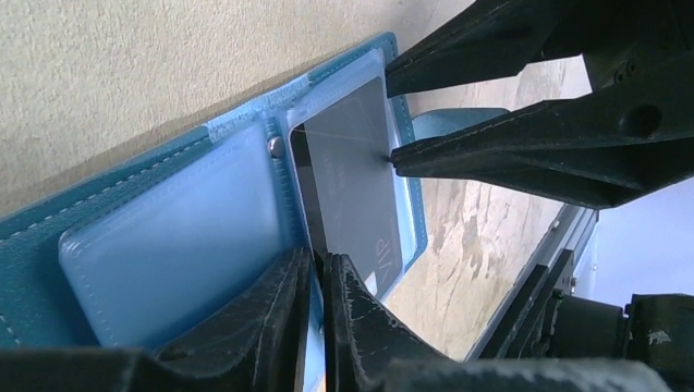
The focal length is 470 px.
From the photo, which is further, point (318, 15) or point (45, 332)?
point (318, 15)

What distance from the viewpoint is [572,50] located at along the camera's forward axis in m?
0.176

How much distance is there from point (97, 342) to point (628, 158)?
0.511 ft

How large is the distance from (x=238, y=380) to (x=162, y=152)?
6.4 centimetres

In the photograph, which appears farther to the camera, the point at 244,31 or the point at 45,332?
the point at 244,31

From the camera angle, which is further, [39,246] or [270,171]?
[270,171]

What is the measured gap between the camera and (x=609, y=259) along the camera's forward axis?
0.708 metres

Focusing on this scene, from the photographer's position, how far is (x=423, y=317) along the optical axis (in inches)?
9.89

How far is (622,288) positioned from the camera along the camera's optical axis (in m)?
0.711

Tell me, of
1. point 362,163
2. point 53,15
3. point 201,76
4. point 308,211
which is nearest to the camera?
point 53,15

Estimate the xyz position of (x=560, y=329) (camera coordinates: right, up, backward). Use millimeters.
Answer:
(197, -123, -438)

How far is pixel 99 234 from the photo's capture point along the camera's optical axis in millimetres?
97

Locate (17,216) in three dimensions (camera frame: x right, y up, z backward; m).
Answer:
(-0.063, -0.004, -0.088)

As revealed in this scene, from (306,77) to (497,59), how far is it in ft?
0.244

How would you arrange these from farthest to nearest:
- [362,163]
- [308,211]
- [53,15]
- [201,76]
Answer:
[362,163]
[308,211]
[201,76]
[53,15]

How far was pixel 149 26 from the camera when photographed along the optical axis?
10.6 centimetres

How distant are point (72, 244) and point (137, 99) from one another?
35 mm

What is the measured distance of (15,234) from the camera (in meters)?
0.088

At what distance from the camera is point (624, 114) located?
117 millimetres

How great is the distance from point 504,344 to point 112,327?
12.69 inches

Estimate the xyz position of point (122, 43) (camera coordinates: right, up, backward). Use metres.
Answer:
(-0.049, 0.034, -0.101)

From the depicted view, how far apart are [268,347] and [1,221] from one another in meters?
0.055

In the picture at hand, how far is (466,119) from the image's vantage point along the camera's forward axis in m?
0.205
